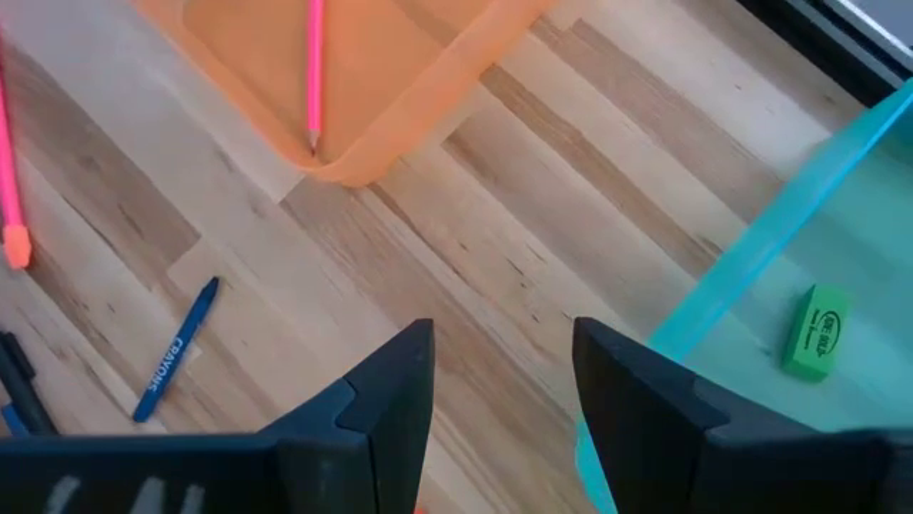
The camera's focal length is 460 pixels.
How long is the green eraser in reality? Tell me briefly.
About 5.1 centimeters.

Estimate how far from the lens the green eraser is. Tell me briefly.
Depth: 24.2 centimeters.

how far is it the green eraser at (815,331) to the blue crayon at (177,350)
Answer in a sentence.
It's about 34.8 centimeters.

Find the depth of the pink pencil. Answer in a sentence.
I'd estimate 26.9 centimeters.

